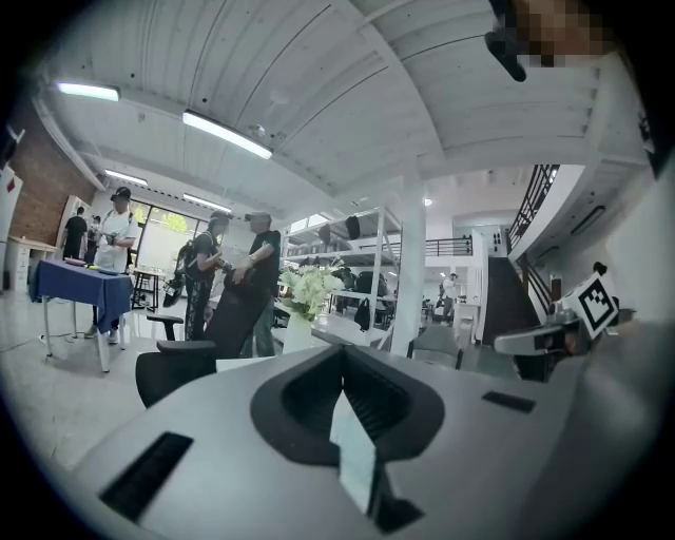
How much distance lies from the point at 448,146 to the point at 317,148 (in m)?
1.712

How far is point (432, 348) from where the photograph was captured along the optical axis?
4.382 ft

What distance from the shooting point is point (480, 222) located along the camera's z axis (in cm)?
504.8

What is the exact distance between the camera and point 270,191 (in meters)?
3.039

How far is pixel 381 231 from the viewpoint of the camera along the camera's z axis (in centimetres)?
142.4

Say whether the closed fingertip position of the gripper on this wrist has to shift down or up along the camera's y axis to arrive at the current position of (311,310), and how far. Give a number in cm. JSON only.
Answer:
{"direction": "down", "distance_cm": 4.6}

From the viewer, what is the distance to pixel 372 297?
1.343 metres

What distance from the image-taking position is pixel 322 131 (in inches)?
63.36

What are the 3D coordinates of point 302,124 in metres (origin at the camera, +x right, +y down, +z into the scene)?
(-0.463, -1.753, 1.521)

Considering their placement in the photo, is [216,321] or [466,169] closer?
[216,321]

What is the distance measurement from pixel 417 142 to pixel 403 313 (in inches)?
80.71

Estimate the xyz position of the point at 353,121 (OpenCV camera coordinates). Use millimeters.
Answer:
(157, -1686, 1437)

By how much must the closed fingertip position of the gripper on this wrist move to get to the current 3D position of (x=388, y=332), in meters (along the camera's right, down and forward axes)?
(0.511, 0.637, 1.484)

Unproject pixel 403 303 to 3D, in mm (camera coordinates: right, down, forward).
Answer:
(658, 363, 1570)

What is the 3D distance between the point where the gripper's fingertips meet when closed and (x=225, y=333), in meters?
1.044

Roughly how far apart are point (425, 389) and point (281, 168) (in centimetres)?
272.5

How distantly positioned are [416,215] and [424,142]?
38.24 inches

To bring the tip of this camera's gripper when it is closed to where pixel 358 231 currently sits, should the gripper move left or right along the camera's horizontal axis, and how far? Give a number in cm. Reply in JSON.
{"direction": "right", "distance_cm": 17.4}

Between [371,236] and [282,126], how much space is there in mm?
1897

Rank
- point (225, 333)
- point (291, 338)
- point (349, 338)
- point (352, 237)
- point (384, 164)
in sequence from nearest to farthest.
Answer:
1. point (291, 338)
2. point (225, 333)
3. point (349, 338)
4. point (352, 237)
5. point (384, 164)

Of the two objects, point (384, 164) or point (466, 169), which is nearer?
point (466, 169)

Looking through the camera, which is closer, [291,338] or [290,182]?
[291,338]

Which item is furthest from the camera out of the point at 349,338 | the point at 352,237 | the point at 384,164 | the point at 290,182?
the point at 290,182

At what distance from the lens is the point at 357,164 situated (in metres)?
2.133

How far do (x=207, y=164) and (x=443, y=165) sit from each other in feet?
12.360

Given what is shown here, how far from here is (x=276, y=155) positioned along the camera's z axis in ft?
6.399

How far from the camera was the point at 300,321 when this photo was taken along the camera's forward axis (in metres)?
0.387
